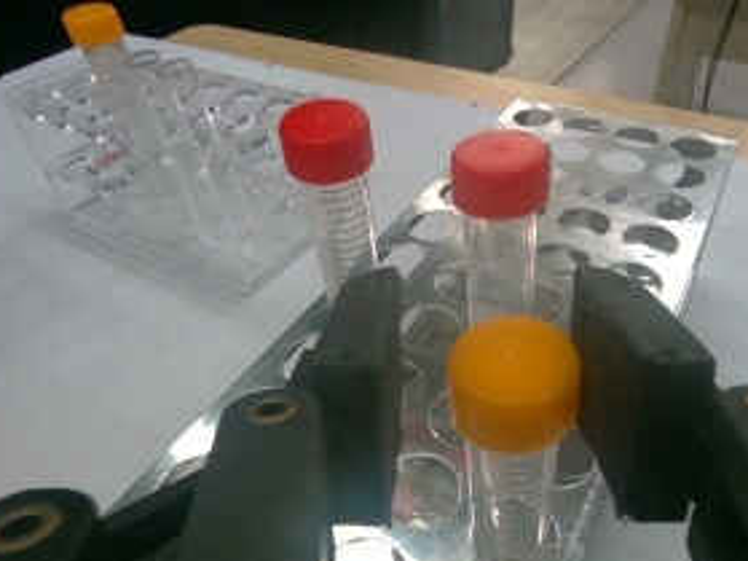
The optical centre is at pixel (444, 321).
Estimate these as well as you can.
Operator: pos of the orange-capped tube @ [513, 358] relative to cam, x right, y down, z forward, in cm
Robot: (1.0, 0.5, 8.1)
